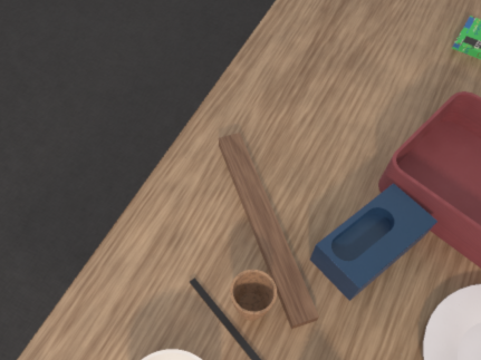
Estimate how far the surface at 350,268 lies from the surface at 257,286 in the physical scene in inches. 4
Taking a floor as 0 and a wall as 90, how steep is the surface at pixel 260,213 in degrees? 0
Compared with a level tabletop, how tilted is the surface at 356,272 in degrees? 0
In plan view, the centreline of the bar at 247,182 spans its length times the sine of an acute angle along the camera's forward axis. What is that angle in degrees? 71
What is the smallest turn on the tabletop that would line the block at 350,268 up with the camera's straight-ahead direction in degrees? 48
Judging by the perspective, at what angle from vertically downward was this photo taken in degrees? 32
